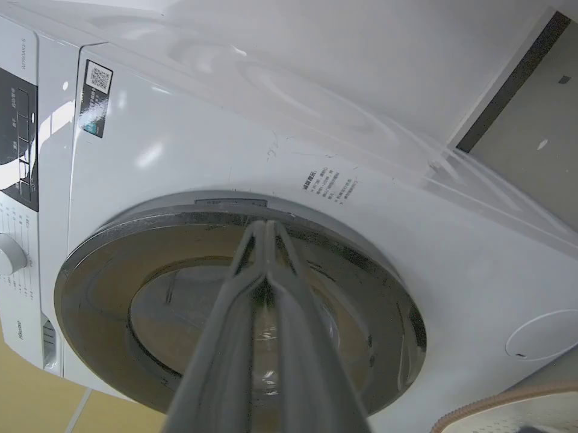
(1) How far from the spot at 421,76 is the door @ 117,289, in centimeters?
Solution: 75.0 cm
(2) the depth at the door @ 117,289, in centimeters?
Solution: 36.2 cm
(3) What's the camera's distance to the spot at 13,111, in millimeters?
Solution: 268 mm
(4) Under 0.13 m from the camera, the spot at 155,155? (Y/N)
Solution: N
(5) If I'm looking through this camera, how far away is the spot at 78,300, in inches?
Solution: 14.0 in
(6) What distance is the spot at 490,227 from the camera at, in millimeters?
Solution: 332 mm
